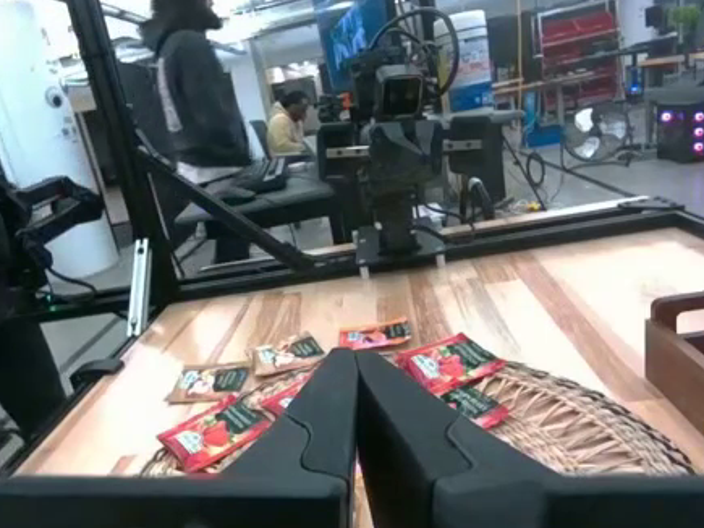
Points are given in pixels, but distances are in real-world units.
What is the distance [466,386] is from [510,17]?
4.54 metres

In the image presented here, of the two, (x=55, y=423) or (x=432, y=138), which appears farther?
(x=432, y=138)

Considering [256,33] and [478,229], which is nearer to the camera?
[478,229]

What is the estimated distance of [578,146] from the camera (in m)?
4.68

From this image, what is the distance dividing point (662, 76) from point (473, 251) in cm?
465.8

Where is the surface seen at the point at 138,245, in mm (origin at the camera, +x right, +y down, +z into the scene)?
(-314, -27, 747)

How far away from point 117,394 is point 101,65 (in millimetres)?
436

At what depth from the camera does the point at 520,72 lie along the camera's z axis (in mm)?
4416

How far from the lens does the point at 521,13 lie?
14.241 feet

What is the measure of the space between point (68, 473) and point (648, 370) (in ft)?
1.52

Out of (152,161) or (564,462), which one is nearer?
(564,462)

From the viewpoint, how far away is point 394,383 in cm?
8.9

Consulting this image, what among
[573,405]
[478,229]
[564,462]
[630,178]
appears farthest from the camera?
[630,178]

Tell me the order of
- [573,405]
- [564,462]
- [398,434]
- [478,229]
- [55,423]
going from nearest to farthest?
1. [398,434]
2. [564,462]
3. [573,405]
4. [55,423]
5. [478,229]

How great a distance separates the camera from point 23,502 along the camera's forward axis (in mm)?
34

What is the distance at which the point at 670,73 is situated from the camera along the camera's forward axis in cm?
447.9

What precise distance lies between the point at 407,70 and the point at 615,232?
1.223 feet

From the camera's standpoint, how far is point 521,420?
1.268 ft

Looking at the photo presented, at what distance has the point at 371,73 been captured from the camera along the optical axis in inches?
23.95

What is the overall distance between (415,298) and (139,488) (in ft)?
2.01

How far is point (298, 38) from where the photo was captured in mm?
4255

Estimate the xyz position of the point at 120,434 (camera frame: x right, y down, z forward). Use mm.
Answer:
(-206, 152, 448)

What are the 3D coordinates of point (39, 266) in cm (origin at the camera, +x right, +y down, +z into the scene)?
(-49.8, 0.3, 79.4)
